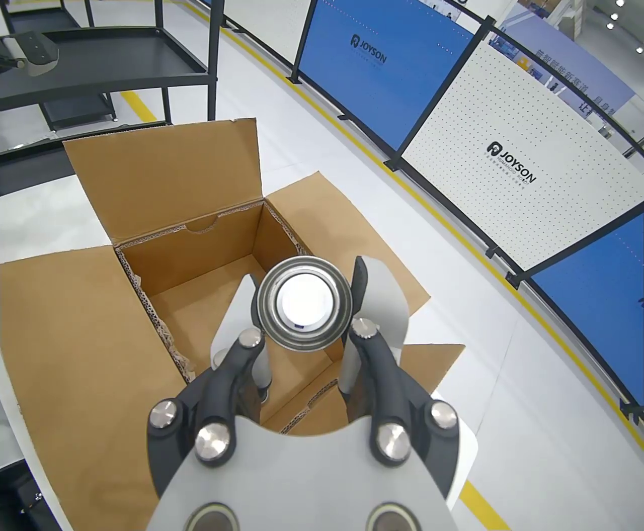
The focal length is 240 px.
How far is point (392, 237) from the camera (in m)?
1.731
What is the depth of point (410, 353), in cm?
29.2
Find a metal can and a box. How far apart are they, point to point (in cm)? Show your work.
Metal can: at (305, 304), depth: about 10.5 cm
Box: at (103, 332), depth: about 23.5 cm
Offset in the image plane: about 21.2 cm
Depth offset = 23.5 - 10.5 = 13.0 cm
Distance = sqrt(offset in the image plane^2 + depth offset^2) = sqrt(21.2^2 + 13.0^2) = 24.9 cm
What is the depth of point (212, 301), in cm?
45.2
